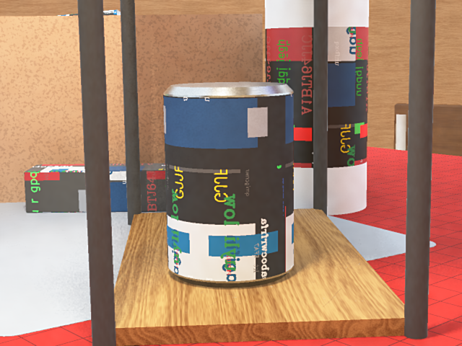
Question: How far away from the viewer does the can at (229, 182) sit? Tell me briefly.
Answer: Its depth is about 42.9 centimeters.

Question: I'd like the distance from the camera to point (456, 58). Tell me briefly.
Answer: That's 377.1 centimeters.

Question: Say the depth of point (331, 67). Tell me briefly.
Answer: About 65.2 centimeters from the camera.

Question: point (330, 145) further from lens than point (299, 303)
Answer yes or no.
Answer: yes

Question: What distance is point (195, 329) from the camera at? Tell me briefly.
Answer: Point (195, 329) sits about 38.4 centimeters away.

